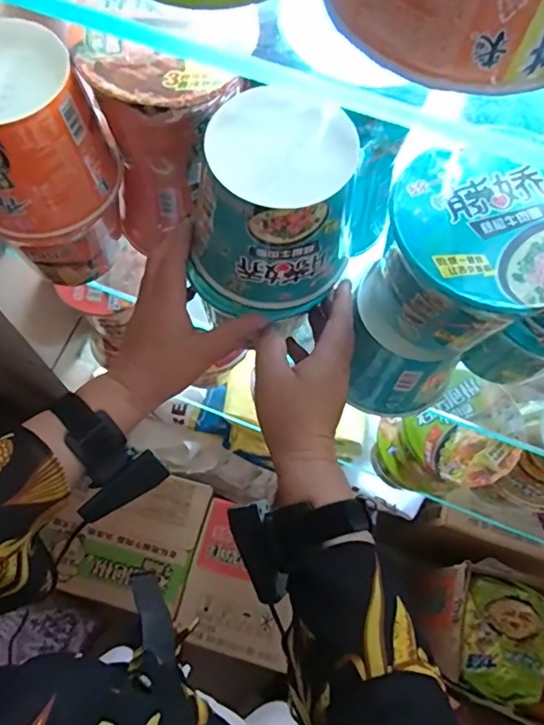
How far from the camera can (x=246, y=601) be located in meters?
0.857

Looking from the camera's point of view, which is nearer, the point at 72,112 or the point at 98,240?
the point at 72,112

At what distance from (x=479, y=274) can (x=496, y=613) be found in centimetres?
73.9

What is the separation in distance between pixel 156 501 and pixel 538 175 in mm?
779

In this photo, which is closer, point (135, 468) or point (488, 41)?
point (488, 41)

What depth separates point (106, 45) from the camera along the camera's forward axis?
37.8 centimetres

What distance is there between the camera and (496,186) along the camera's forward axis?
1.174ft

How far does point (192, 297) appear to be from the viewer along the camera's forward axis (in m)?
0.498

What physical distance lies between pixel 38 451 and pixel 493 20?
34.1cm

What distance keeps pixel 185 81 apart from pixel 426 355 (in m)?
0.270

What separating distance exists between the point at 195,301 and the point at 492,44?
1.095ft

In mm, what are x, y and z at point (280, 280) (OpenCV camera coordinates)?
(5, -61, 405)

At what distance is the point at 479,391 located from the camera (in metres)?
0.645

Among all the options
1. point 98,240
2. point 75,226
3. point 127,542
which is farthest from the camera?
point 127,542

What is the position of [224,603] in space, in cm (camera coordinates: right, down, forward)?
(-7.9, 38.8, 85.2)

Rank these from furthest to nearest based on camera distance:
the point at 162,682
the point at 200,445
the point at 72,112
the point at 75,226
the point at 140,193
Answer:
the point at 200,445
the point at 140,193
the point at 75,226
the point at 72,112
the point at 162,682

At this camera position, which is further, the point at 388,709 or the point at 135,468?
the point at 135,468

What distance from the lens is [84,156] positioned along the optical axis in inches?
16.05

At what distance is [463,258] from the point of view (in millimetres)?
337

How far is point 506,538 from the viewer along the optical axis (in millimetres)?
893

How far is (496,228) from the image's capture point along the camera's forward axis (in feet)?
1.141

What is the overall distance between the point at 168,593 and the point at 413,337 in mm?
661

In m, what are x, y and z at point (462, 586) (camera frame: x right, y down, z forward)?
(0.282, 0.336, 0.819)
